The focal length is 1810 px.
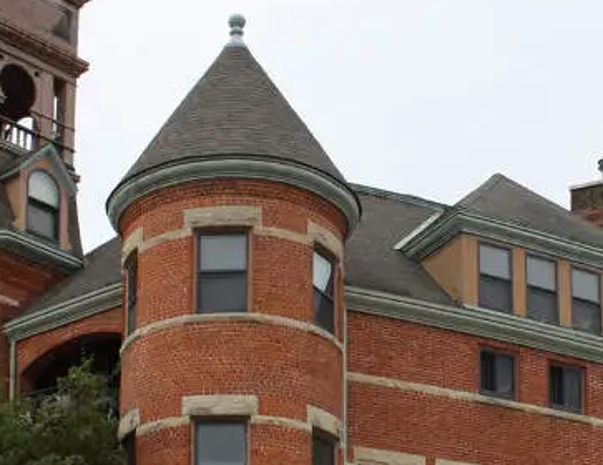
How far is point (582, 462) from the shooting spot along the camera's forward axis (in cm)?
3531

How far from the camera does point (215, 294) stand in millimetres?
30824

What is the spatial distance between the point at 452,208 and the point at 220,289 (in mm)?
6410

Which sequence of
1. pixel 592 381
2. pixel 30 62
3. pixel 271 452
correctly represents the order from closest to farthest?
pixel 271 452
pixel 592 381
pixel 30 62

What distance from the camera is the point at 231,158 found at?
101 feet

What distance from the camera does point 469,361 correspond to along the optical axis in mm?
34257

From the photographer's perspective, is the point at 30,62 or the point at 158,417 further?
the point at 30,62

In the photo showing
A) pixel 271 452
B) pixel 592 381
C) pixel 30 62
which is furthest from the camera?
pixel 30 62

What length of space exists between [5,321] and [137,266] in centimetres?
552

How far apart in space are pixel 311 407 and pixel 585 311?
8.40 meters

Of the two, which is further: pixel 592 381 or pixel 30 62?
pixel 30 62

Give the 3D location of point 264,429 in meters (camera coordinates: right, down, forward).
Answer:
(-0.60, 3.24, 29.87)

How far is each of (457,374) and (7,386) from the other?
8716mm

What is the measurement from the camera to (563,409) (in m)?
35.5

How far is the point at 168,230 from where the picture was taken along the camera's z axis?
31.4m

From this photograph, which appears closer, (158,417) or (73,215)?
(158,417)

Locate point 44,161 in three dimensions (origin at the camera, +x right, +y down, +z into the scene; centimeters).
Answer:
(-544, -149, 3909)

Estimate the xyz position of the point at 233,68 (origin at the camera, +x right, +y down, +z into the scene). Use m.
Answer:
(-1.23, -2.96, 33.24)

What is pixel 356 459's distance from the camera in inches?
1275

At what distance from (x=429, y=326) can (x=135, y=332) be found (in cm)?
571

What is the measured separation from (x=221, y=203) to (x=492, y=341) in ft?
22.1

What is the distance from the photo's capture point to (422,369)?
33602mm

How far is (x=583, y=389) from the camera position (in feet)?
118
